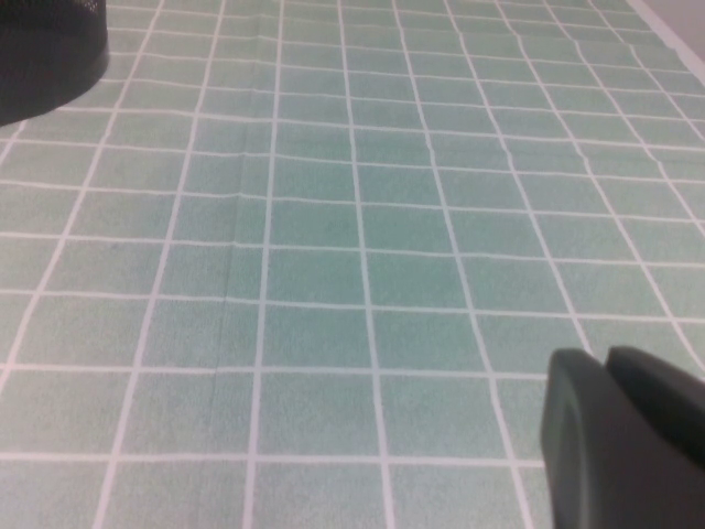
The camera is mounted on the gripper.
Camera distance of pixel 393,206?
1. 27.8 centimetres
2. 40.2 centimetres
2.
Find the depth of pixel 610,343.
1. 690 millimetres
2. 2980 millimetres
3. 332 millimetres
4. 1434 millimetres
3.
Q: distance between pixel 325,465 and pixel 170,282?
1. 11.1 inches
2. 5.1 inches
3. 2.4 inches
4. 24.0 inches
2.
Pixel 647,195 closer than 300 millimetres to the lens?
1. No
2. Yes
1.
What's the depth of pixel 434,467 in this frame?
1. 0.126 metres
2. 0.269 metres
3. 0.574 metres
2.
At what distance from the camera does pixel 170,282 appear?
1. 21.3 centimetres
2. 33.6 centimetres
2.
